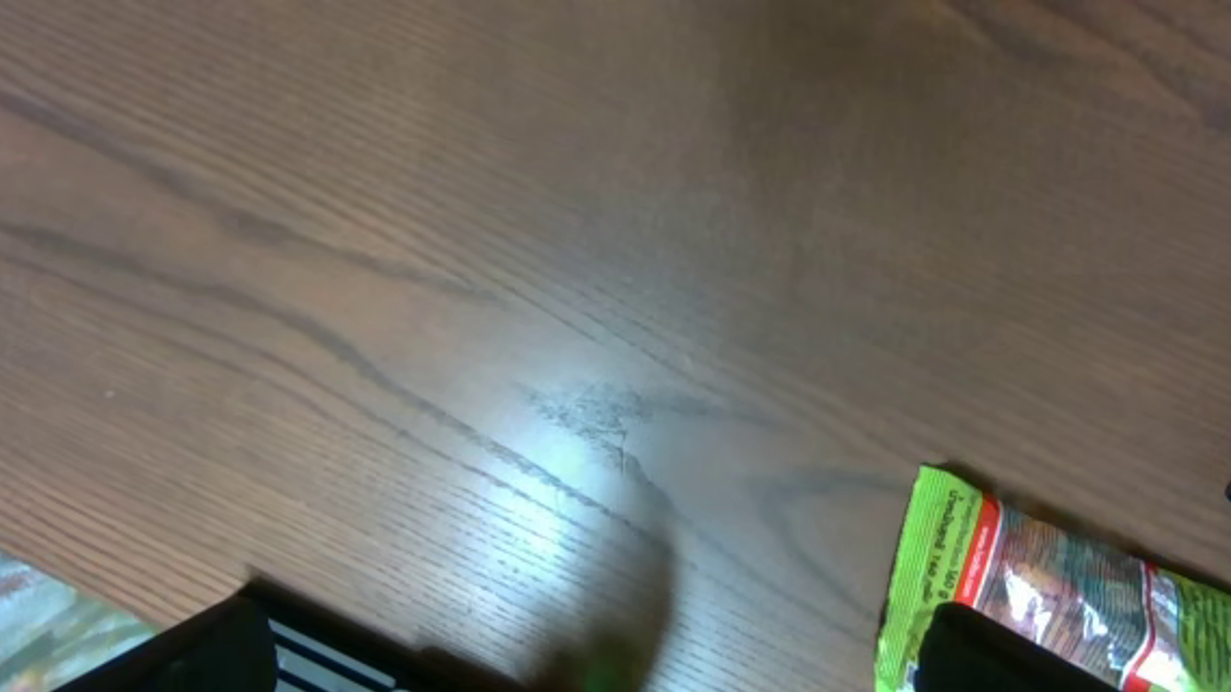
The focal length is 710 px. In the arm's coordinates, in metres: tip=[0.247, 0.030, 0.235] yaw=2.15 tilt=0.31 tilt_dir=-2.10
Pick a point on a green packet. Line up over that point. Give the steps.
Green packet: pixel (1162, 636)
Spot straight below the gripper: (660, 369)
Error right in the image ≈ 0.213 m
Error up in the image ≈ -0.102 m
Image right, in the arm's axes = (cos(yaw), sin(yaw)) = (cos(2.15), sin(2.15)) = (-0.547, 0.837)
Image up, in the arm's axes = (-sin(yaw), cos(yaw)) = (-0.837, -0.547)
Move = error right × image right + error up × image up = 0.213 × (-0.547, 0.837) + (-0.102) × (-0.837, -0.547) = (-0.031, 0.234) m
New position = tip + move = (0.247, 0.030) + (-0.031, 0.234) = (0.216, 0.264) m
Length of the move = √((-0.031)² + 0.234²) = 0.236 m
Lined up to begin with (within 0.02 m)? 0.236 ≥ 0.02, so no
